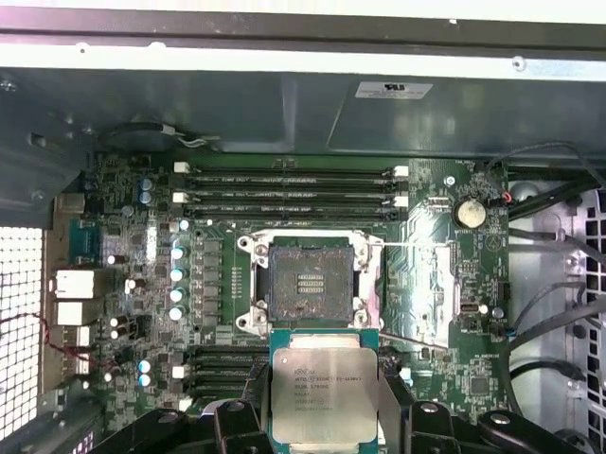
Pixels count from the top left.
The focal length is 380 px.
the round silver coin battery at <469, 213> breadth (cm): 2.1
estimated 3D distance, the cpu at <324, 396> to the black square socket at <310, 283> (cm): 11.6
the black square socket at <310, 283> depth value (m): 0.263
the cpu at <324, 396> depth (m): 0.152
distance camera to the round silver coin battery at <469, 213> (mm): 265
